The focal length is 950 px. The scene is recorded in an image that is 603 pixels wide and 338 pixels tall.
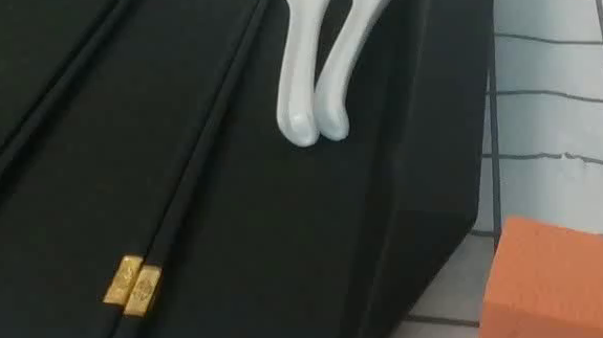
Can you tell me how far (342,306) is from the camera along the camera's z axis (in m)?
0.31

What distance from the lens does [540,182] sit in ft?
1.17

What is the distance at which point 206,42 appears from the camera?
432mm

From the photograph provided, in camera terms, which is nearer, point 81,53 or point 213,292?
point 213,292

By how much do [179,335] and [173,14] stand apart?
0.20 metres

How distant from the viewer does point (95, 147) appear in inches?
14.94

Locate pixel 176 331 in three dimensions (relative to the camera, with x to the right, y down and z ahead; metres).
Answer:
(-0.040, 0.052, 0.304)

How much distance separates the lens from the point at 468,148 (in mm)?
326

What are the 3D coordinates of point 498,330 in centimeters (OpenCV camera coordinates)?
(5.6, 4.6, 26.7)

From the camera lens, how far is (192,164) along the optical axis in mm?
365

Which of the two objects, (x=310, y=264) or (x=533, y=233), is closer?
(x=533, y=233)

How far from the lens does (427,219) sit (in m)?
0.30

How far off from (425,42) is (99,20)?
16.2 cm

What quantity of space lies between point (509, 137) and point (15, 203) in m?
0.19

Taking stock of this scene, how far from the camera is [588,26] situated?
1.425 ft

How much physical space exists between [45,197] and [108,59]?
0.09 meters

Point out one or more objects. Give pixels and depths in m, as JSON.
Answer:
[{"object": "black tray", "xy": [438, 140], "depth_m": 0.329}, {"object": "orange cube", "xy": [551, 301], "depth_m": 0.261}]

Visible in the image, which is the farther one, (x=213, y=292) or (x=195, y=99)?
(x=195, y=99)
